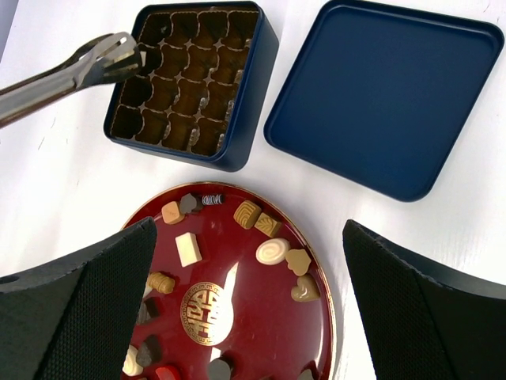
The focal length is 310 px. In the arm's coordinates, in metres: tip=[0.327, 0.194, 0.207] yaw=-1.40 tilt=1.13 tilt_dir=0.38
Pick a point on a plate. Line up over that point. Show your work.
Plate: at (277, 336)
Spot straight below the gripper: (324, 243)
Gap right in the image: about -0.052 m
Gap up in the image: about -0.096 m
Image right, in the arm's axes = (cos(yaw), sin(yaw)) = (cos(-1.40), sin(-1.40)) = (0.170, -0.985)
Image up, in the arm's axes = (-sin(yaw), cos(yaw)) = (0.985, 0.170)
Move = gap right * image right + gap up * image up = -0.052 * (0.170, -0.985) + (-0.096) * (0.985, 0.170) = (-0.103, 0.035) m
New position = tip + move = (0.327, 0.194) + (-0.103, 0.035) = (0.224, 0.229) m
Distance to move = sqrt((-0.103)^2 + 0.035^2) = 0.109 m
Lined up before the move (within 0.02 m)? 0.109 >= 0.02, so no
